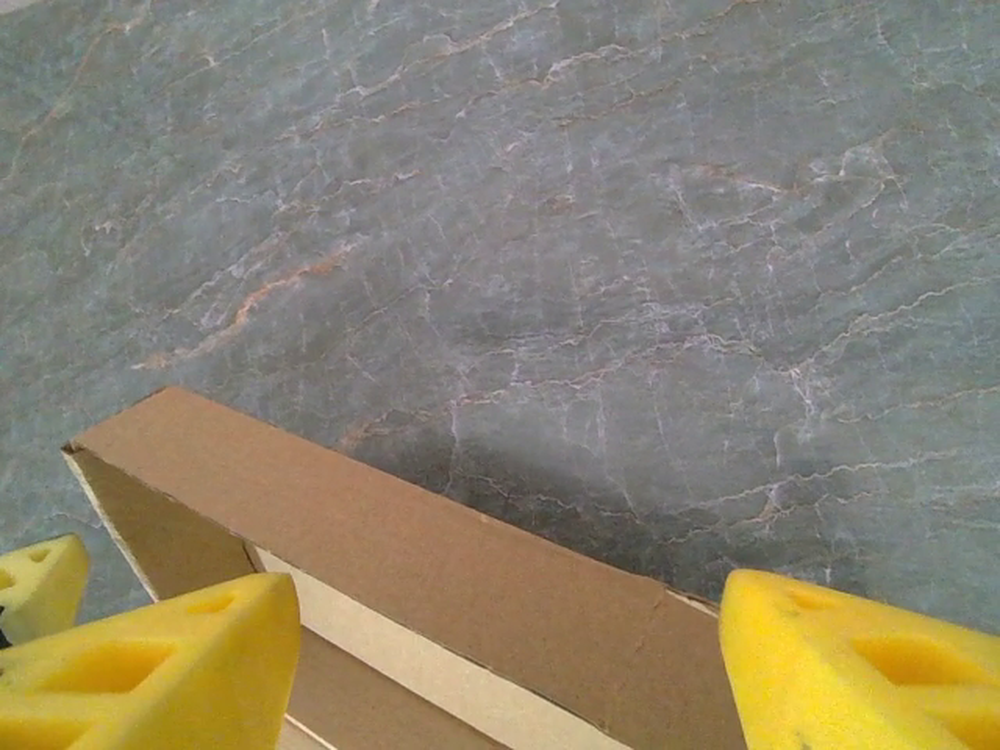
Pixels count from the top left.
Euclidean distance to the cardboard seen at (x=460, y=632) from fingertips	6.3 cm
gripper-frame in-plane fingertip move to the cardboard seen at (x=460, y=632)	left 1.2 cm and down 5.0 cm
